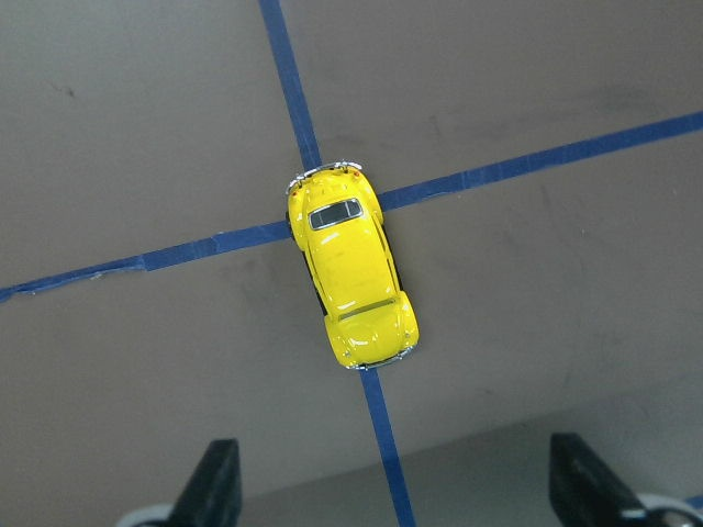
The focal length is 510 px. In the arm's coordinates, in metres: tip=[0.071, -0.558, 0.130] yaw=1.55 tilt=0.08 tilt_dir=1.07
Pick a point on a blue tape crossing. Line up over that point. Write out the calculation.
Blue tape crossing: pixel (266, 233)
Spot straight below the gripper: (363, 347)
Offset right in the picture ≈ -0.049 m
Offset up in the picture ≈ 0.057 m
Picture right, in the arm's axes = (cos(yaw), sin(yaw)) = (cos(1.55), sin(1.55)) = (0.021, 1.000)
Picture up, in the arm's axes = (-sin(yaw), cos(yaw)) = (-1.000, 0.021)
Move = offset right × picture right + offset up × picture up = -0.049 × (0.021, 1.000) + 0.057 × (-1.000, 0.021) = (-0.058, -0.048) m
Target = tip + move = (0.071, -0.558) + (-0.058, -0.048) = (0.013, -0.606) m
Length of the move = √((-0.058)² + (-0.048)²) = 0.075 m
Lined up to begin with (within 0.02 m)? 0.075 ≥ 0.02, so no
